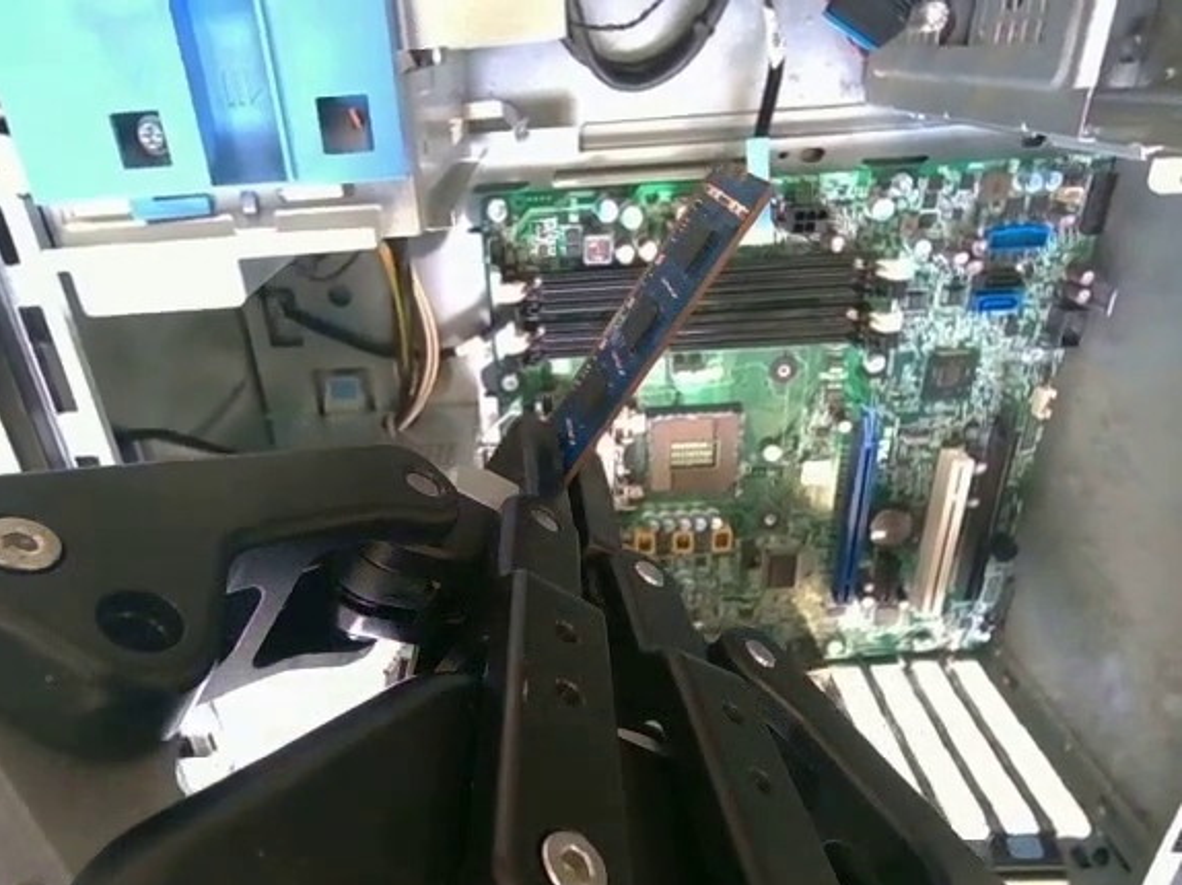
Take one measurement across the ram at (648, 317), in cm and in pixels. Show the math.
Physical size: about 6.0 cm
Opposite edges: (542, 470), (748, 175)
Size in pixels = sqrt((748 - 542)^2 + (470 - 175)^2) = 360 px
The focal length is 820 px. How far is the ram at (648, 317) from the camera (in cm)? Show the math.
Depth = focal length * physical size / size in pixels = 820 * 6.0 / 360 = 13.7 cm
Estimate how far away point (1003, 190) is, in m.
0.312
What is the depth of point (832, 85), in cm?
31.1
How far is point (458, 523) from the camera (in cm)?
12.0
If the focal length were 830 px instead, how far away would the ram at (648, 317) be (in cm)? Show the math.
Depth = focal length * physical size / size in pixels = 830 * 6.0 / 360 = 13.8 cm
